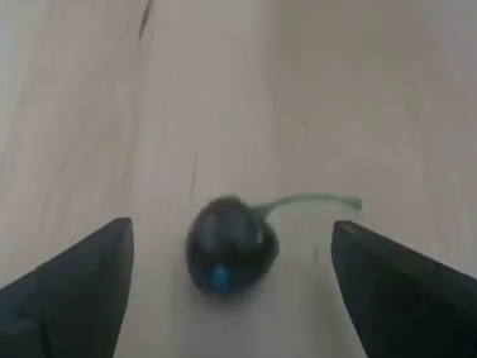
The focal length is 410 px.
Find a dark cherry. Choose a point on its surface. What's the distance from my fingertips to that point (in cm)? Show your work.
Where the fingertips would meet: pixel (240, 247), depth ≈ 10.9 cm
Dark cherry: pixel (230, 244), depth ≈ 10.9 cm
Forward = object depth - fingertip depth = 10.9 - 10.9 = 0.0 cm
Right of the fingertips ≈ -0.3 cm
Down from the fingertips ≈ -0.1 cm
Total distance = √(forward² + right² + down²) = √(0.0² + (-0.3)² + (-0.1)²) = 0.3 cm
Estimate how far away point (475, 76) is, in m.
0.150
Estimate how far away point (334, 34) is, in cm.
16.3
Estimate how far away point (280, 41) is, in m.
0.163
